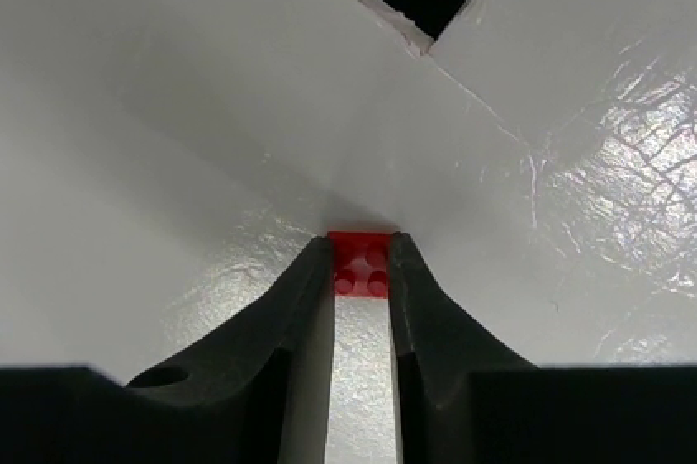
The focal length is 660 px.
- the glossy white sheet near <644, 164> left-right relation to gripper: Right
